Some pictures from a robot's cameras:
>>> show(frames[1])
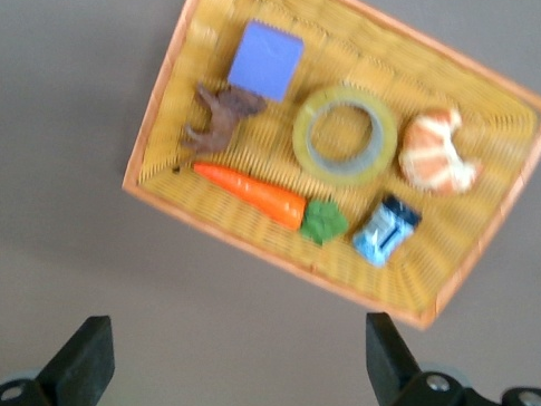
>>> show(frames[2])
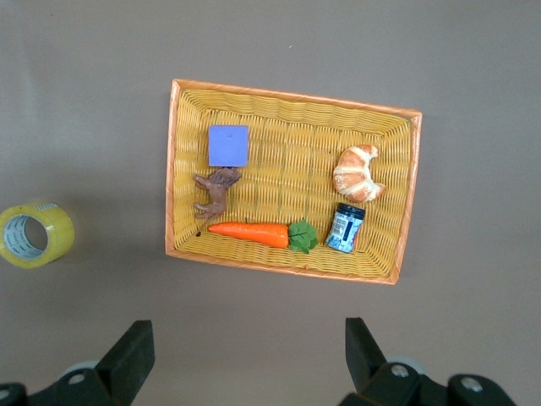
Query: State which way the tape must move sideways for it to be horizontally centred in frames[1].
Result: left
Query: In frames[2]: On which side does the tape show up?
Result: left
